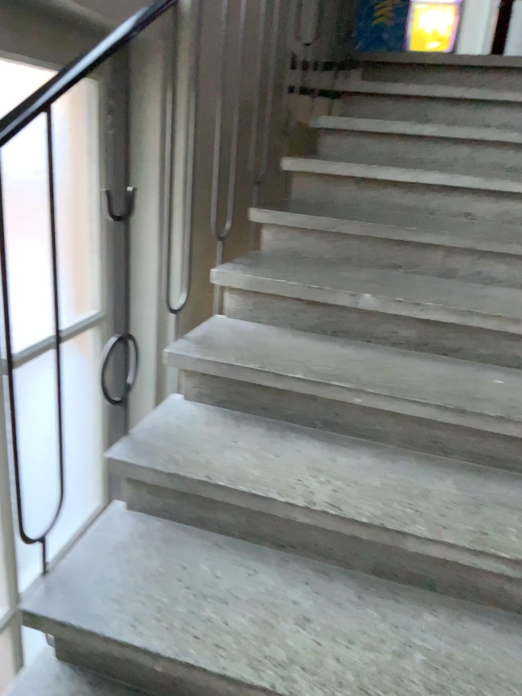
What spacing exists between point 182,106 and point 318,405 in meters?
1.32

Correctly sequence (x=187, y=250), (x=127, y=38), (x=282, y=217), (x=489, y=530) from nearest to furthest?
(x=489, y=530) → (x=127, y=38) → (x=282, y=217) → (x=187, y=250)

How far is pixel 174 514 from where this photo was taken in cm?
141

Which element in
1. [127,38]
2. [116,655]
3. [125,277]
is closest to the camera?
[116,655]

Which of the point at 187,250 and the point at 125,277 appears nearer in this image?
the point at 125,277

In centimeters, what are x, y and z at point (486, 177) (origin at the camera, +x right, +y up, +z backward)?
(87, 63, -222)

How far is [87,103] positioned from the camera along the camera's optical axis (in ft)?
6.39

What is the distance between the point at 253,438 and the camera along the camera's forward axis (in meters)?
1.50

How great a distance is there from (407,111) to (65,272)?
64.3 inches

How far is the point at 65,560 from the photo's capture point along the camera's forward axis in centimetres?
128

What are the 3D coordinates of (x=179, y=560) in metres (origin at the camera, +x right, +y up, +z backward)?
(-0.18, -0.49, -1.29)

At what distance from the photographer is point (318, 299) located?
1.74 metres

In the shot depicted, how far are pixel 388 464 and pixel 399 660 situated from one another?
456 millimetres

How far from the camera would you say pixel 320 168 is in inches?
90.0

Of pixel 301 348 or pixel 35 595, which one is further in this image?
pixel 301 348

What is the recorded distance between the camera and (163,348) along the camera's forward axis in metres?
2.33

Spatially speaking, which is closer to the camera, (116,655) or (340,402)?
(116,655)

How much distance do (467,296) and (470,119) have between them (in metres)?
1.06

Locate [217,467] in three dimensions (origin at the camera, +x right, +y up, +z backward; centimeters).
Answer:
(-10, -30, -136)

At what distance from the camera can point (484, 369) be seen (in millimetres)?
1588

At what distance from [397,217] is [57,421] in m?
1.39

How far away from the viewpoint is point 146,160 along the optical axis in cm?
212

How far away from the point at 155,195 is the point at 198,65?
53 cm
